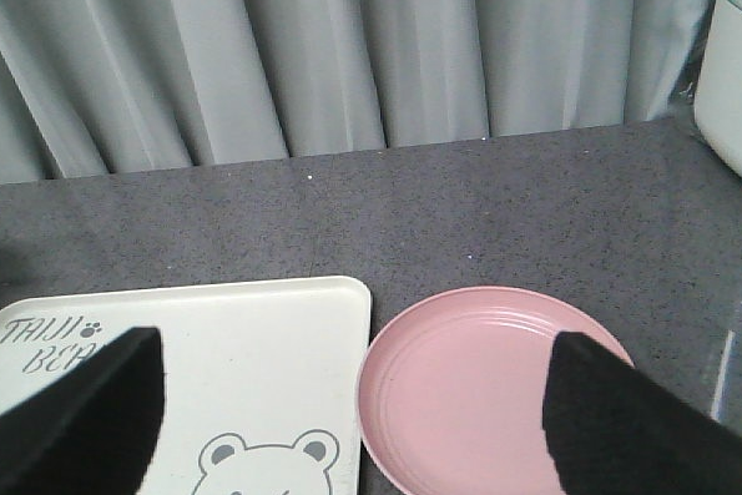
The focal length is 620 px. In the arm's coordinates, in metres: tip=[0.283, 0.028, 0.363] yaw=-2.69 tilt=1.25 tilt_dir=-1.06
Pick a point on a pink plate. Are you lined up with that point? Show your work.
Pink plate: pixel (485, 403)
Going straight down, the gripper lands: below the image
Gap right in the image ≈ 0.041 m
Gap up in the image ≈ 0.188 m
Image right, in the arm's axes = (cos(yaw), sin(yaw)) = (cos(-2.69), sin(-2.69)) = (-0.900, -0.436)
Image up, in the arm's axes = (-sin(yaw), cos(yaw)) = (0.436, -0.900)
Move = gap right · image right + gap up · image up = 0.041 · (-0.900, -0.436) + 0.188 · (0.436, -0.900) = (0.045, -0.187) m
Target = tip + move = (0.283, 0.028) + (0.045, -0.187) = (0.328, -0.159) m
Distance to move = √(0.045² + (-0.187)²) = 0.192 m
Lined up (within 0.02 m)? 0.192 ≥ 0.02, so no
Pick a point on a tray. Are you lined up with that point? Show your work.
Tray: pixel (262, 339)
Going straight down, the gripper lands: below the image
Gap right in the image ≈ -0.138 m
Gap up in the image ≈ 0.275 m
Image right, in the arm's axes = (cos(yaw), sin(yaw)) = (cos(-2.69), sin(-2.69)) = (-0.900, -0.436)
Image up, in the arm's axes = (-sin(yaw), cos(yaw)) = (0.436, -0.900)
Move = gap right · image right + gap up · image up = -0.138 · (-0.900, -0.436) + 0.275 · (0.436, -0.900) = (0.244, -0.187) m
Target = tip + move = (0.283, 0.028) + (0.244, -0.187) = (0.527, -0.159) m
Distance to move = √(0.244² + (-0.187)²) = 0.307 m
Lined up (within 0.02 m)? 0.307 ≥ 0.02, so no
